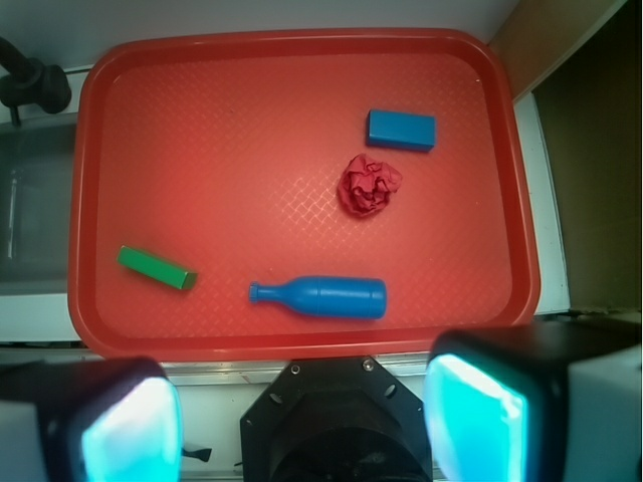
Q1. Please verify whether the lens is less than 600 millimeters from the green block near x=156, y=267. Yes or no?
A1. yes

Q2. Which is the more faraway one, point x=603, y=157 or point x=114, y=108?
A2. point x=114, y=108

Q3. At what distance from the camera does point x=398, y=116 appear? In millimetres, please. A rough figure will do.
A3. about 305 millimeters

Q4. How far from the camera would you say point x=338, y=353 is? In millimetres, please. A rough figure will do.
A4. about 278 millimeters

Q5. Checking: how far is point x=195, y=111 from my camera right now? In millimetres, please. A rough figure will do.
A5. about 312 millimeters

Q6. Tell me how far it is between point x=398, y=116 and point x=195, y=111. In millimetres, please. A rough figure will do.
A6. about 192 millimeters

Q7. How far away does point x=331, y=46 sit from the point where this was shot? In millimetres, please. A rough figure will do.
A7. about 317 millimeters

